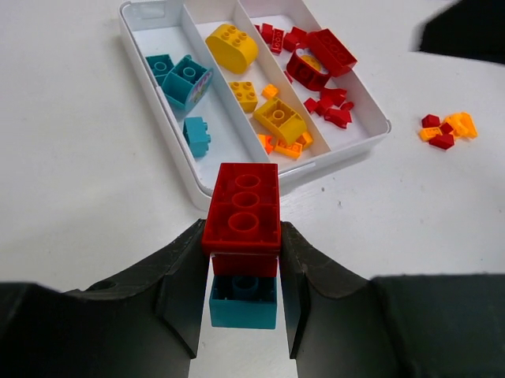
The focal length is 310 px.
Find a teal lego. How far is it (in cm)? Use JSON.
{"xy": [242, 302], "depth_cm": 13.0}
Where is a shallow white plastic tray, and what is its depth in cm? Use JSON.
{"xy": [174, 27], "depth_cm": 41.2}
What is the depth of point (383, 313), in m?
0.036
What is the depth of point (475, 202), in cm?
44.1
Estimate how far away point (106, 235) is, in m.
0.294
